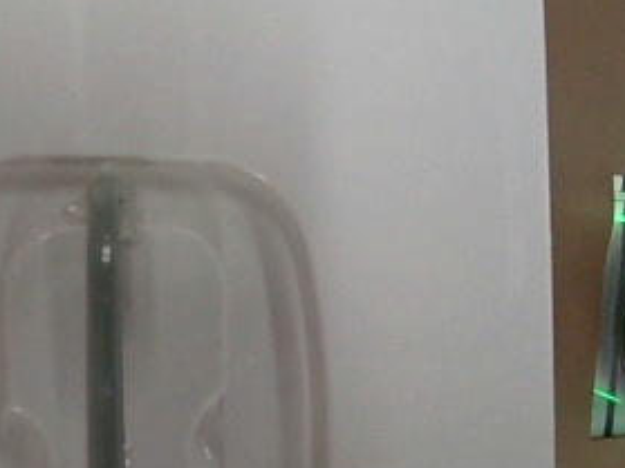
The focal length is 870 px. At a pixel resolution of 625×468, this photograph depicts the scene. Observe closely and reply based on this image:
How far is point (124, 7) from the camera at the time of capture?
19.1cm

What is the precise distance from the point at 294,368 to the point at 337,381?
0.011m

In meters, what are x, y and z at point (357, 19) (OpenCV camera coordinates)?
(0.010, -0.051, 0.209)

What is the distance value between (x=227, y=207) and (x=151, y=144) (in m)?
0.023

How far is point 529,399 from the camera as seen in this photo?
22.1cm

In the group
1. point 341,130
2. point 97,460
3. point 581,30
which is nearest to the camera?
point 97,460

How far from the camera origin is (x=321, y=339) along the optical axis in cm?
20.7

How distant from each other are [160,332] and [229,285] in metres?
0.020

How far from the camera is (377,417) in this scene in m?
0.210

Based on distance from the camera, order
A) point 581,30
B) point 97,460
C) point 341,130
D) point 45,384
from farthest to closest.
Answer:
point 581,30 > point 341,130 > point 45,384 > point 97,460

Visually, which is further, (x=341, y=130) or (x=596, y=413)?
(x=596, y=413)

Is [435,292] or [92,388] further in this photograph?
[435,292]

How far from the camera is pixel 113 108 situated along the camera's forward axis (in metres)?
0.191

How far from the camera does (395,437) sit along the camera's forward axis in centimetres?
21.1

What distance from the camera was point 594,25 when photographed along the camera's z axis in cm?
62.4

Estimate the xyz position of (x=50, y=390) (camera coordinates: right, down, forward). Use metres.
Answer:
(-0.058, 0.035, 0.185)

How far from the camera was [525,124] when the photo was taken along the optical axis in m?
0.221

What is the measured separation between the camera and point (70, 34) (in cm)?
18.7

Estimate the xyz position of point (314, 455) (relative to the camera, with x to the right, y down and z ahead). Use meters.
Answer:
(0.000, 0.052, 0.207)

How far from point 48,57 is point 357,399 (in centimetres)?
10.6

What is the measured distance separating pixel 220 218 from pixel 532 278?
0.255 feet

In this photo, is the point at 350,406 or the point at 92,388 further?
the point at 350,406

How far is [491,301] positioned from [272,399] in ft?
0.191
